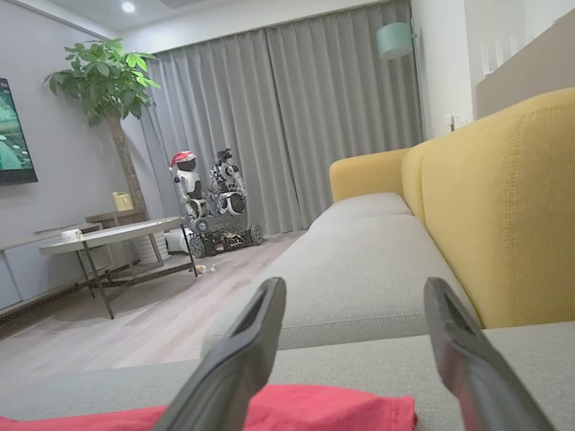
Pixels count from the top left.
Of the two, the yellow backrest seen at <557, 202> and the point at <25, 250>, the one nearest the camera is the yellow backrest seen at <557, 202>.
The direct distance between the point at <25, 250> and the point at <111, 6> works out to 2.46 metres.
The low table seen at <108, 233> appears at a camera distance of 2.27 metres.
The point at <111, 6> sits 3.65 metres from the camera.
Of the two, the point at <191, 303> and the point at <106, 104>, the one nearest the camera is the point at <191, 303>.
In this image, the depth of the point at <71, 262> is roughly 2.62 metres.
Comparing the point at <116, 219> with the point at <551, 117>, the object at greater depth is the point at <116, 219>.
